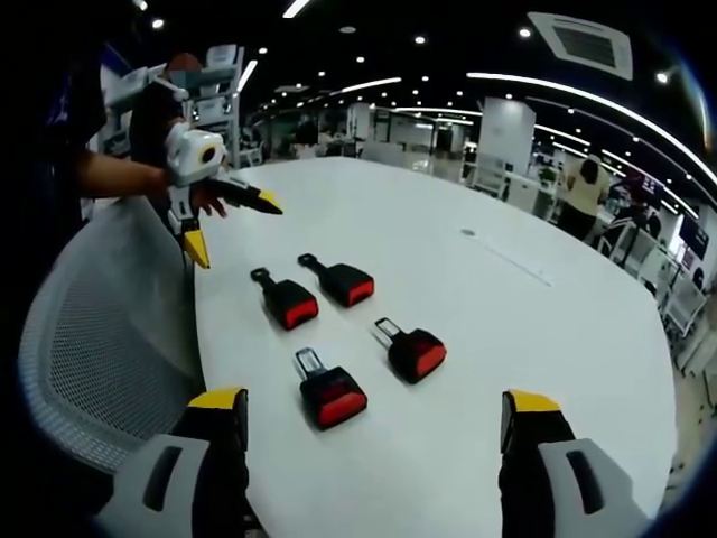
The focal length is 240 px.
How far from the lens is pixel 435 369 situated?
23.8 centimetres

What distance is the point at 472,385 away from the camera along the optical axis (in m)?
0.224

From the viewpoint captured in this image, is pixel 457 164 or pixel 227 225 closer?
pixel 227 225

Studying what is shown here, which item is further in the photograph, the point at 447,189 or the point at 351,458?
the point at 447,189

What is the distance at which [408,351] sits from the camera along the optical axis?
9.06 inches

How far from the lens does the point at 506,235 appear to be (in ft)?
1.949

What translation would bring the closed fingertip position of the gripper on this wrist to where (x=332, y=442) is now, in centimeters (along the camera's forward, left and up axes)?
(4.6, 3.4, -8.4)

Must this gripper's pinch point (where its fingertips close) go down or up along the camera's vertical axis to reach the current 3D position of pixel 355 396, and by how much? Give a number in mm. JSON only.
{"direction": "down", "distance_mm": 42}

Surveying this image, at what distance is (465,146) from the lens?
472.0 cm

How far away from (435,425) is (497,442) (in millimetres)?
71

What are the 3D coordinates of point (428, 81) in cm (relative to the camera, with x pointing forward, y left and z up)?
(437.4, -160.7, 501.3)

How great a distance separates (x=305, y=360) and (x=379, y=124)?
6.535 meters

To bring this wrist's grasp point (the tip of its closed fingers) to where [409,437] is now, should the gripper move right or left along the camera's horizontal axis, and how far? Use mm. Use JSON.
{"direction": "right", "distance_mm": 36}

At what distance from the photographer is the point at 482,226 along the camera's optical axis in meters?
0.629

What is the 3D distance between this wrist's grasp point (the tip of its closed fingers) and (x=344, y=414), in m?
0.084

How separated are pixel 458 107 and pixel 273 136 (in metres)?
4.742

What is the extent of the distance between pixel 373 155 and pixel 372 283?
1752 mm

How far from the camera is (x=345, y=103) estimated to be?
5.153m

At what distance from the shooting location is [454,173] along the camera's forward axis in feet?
15.509

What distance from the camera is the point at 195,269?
37.0cm

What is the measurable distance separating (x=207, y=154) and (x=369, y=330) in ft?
1.027

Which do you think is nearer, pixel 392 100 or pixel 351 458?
pixel 351 458

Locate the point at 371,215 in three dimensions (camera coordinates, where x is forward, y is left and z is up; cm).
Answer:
(62.2, -1.5, 16.5)

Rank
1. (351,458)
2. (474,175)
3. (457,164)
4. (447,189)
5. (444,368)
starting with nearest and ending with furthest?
(351,458) → (444,368) → (447,189) → (474,175) → (457,164)

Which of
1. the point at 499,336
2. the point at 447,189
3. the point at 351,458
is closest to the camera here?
the point at 351,458

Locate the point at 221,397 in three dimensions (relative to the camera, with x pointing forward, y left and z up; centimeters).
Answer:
(8.8, 7.0, -5.8)

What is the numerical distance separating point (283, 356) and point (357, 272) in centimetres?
15.5
